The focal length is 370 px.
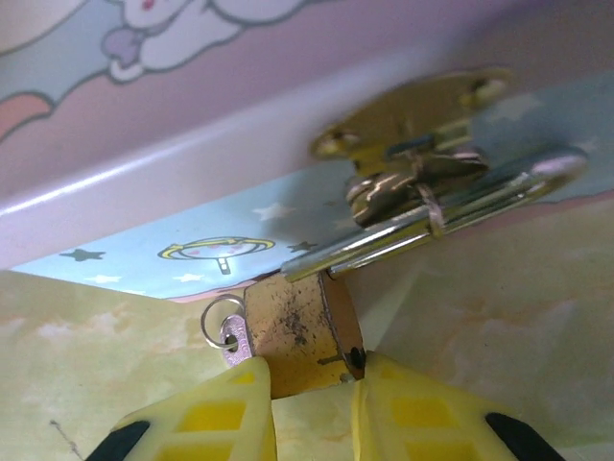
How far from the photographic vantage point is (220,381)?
7.8 centimetres

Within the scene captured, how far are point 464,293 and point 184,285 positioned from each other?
2.84 inches

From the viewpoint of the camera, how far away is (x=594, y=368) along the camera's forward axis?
0.08m

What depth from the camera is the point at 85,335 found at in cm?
12.8

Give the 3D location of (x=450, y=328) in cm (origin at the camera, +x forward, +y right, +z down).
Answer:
(9.2, 3.5, 2.4)

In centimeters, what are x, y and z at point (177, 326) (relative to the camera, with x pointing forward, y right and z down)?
(11.7, -4.1, 3.0)

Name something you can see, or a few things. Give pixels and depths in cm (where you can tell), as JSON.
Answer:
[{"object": "padlock", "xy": [302, 331], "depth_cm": 8.7}, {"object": "shackle", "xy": [508, 187]}, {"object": "table", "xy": [78, 356], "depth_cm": 12.6}, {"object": "tin", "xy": [126, 254], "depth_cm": 7.1}, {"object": "gold hasp", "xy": [413, 126]}, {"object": "key", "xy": [228, 336], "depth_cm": 11.0}]

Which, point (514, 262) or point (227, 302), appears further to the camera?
point (227, 302)

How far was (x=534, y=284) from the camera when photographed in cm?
8.9

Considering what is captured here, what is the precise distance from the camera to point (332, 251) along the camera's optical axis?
79 mm

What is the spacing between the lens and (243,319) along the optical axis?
0.11 metres

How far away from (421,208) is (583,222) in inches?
1.95

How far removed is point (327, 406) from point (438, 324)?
35mm

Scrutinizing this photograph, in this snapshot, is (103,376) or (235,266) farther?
(103,376)

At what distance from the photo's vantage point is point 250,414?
0.07 metres

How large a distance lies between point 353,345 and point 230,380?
0.03 m

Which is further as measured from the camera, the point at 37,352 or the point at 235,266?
the point at 37,352

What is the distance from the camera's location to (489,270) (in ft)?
0.31
